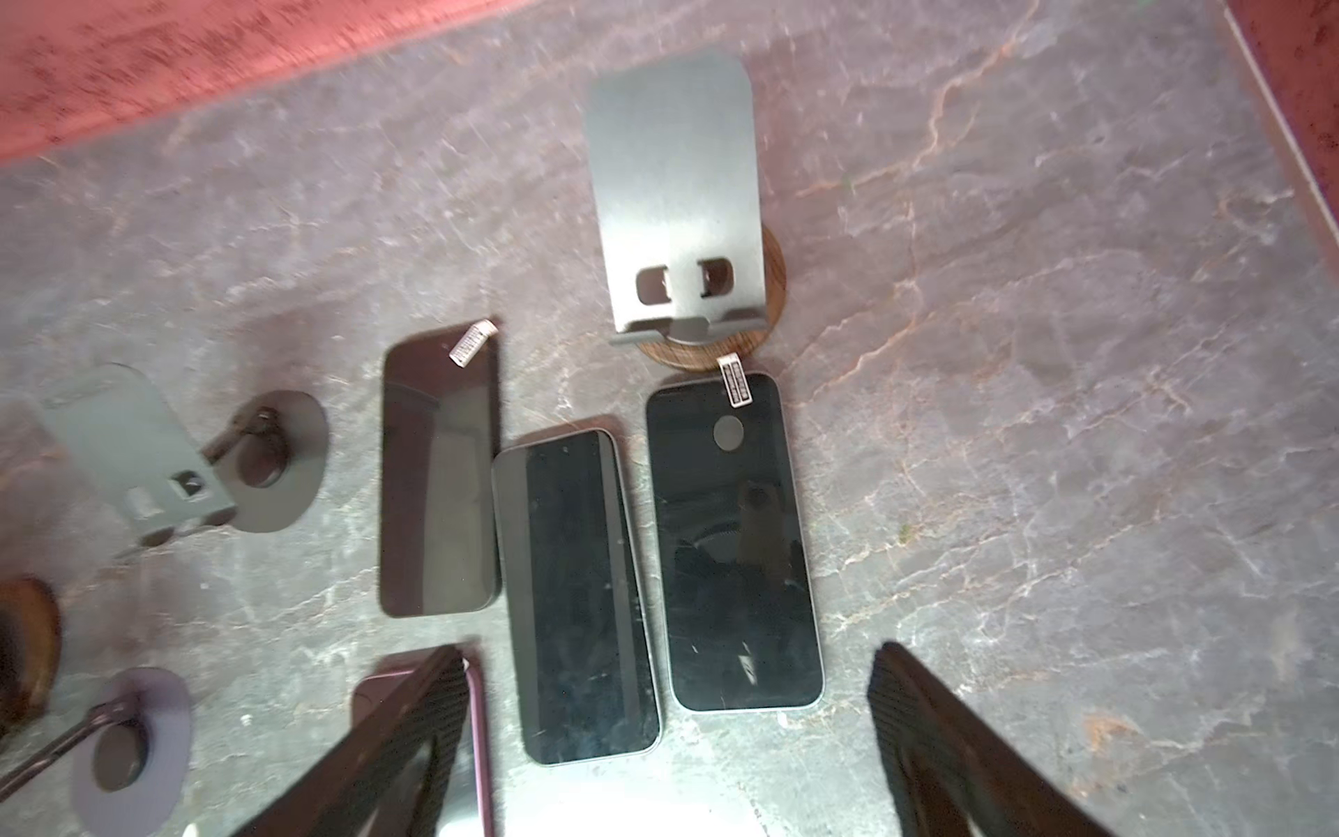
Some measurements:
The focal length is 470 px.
For a two-finger grasp, how wide is the phone at [565, 538]? Roughly is fine.
~3 inches.
How far back from the lens is the phone at [565, 538]? Roughly is fine.
~10 inches.
